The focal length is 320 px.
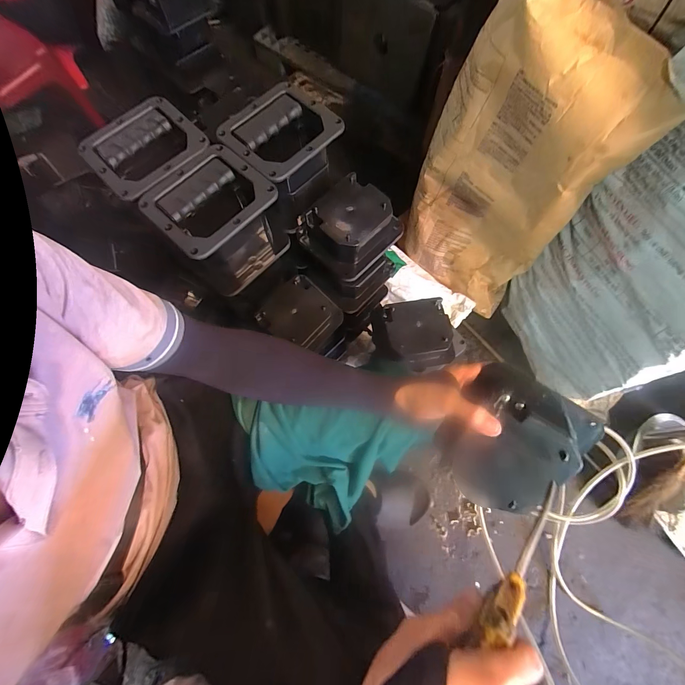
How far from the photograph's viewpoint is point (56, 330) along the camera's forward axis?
0.772 feet

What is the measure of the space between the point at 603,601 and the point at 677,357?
632 millimetres

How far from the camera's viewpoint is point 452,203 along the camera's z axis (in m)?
0.751

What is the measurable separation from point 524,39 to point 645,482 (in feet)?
2.938

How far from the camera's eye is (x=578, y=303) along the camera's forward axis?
694 mm

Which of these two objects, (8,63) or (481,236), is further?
(8,63)

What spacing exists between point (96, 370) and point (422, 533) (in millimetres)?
791

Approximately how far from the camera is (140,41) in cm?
85.0

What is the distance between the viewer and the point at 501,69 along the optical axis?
1.712 feet

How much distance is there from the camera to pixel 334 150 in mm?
1187

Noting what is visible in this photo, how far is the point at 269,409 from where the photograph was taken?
17.15 inches

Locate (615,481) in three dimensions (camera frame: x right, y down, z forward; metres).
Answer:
(0.617, 0.315, 0.726)

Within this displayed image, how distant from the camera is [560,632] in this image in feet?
2.368

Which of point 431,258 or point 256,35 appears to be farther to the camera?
point 256,35

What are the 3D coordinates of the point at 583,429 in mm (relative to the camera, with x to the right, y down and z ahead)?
(255, 92, 340)

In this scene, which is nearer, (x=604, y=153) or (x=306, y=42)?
(x=604, y=153)

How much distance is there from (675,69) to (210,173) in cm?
65.0

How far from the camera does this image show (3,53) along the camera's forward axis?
88.3 cm

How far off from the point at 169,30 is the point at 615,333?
117.3 centimetres

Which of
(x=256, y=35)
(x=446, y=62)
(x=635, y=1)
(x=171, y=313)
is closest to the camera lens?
(x=171, y=313)

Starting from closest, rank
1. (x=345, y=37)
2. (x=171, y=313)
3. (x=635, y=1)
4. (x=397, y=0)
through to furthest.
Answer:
1. (x=171, y=313)
2. (x=635, y=1)
3. (x=397, y=0)
4. (x=345, y=37)

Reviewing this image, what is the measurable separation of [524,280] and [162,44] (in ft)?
3.542

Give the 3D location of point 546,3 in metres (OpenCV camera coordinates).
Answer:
(0.290, -0.480, 0.455)
